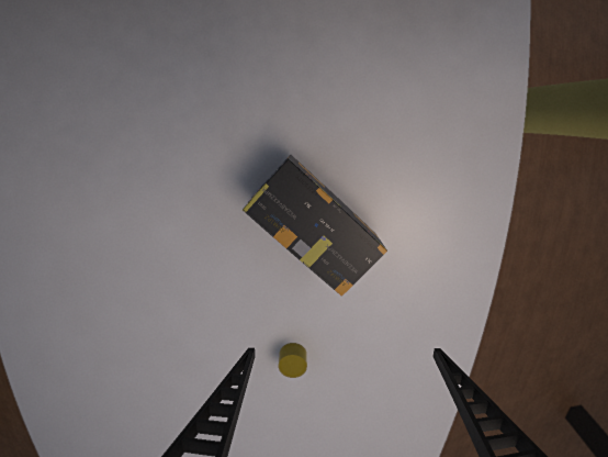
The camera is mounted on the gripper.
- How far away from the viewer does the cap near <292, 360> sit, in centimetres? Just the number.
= 43.1
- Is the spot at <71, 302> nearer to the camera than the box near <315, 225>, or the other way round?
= box near <315, 225>
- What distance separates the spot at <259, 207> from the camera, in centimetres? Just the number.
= 34.6
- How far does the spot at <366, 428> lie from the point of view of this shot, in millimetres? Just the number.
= 496
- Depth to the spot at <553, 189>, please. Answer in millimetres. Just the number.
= 1102
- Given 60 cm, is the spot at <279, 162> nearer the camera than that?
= yes
